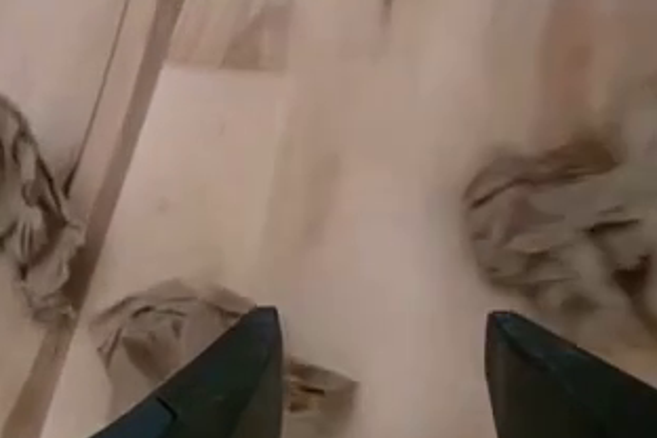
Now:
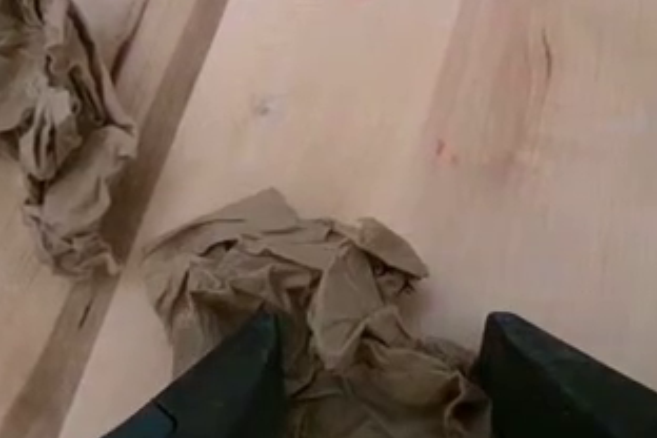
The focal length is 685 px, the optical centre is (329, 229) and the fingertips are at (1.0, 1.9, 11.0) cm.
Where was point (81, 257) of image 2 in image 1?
[52, 310]
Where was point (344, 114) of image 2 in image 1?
[215, 206]
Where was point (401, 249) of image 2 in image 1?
[239, 301]
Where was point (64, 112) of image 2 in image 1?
[37, 222]
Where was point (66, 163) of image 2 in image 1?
[38, 254]
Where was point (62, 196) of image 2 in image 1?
[37, 274]
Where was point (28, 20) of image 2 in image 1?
[9, 165]
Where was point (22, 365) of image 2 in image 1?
[13, 390]
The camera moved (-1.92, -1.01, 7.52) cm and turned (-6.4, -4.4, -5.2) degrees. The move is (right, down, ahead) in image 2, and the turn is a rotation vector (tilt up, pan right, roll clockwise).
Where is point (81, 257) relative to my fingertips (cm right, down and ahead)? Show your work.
Same point in image 1: (52, 310)
Lens distortion: small
Corrected for the turn = (52, 310) rotated by (6.4, 4.4, 5.2) degrees = (110, 210)
Parallax in y = 210 - 257 = -47 px
Pixels from centre = 210 - 229 = -19 px
Depth = (focal length * move down - pixels from centre * move ahead) / parallax = (685 * (-1.01) - (-19) * 7.52) / (-47) = (-691.85 - (-142.88)) / (-47) = -548.97 / (-47) = 11.7 cm
Right of the camera = (x - centre x) * depth / focal length = (81 - 329) * 11.7 / 685 = -4.2 cm
Down from the camera = (y - centre y) * depth / focal length = (257 - 229) * 11.7 / 685 = 0.5 cm
From the fingertips = (right, down, depth) - fingertips = (-4.2, 0.5, 11.7) - (1.0, 1.9, 11.0) = (-5.2, -1.4, 0.7) cm
If I closed now, would that point be between the fingertips? no
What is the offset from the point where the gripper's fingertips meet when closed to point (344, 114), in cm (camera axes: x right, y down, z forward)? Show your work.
Same point in image 1: (215, 206)
Lens distortion: small
Corrected for the turn = (215, 206) rotated by (6.4, 4.4, 5.2) degrees = (274, 122)
Parallax in x = 274 - 344 = -70 px
Pixels from centre = 274 - 329 = -55 px
Depth = (focal length * move right - pixels from centre * move ahead) / parallax = (685 * (-1.92) - (-55) * 7.52) / (-70) = (-1315.2 - (-413.6)) / (-70) = -901.6 / (-70) = 12.9 cm
Right of the camera = (x - centre x) * depth / focal length = (344 - 329) * 12.9 / 685 = 0.3 cm
Down from the camera = (y - centre y) * depth / focal length = (114 - 229) * 12.9 / 685 = -2.2 cm
From the fingertips = (right, down, depth) - fingertips = (0.3, -2.2, 12.9) - (1.0, 1.9, 11.0) = (-0.7, -4.1, 1.9) cm
If I closed now, would that point be between the fingertips? no
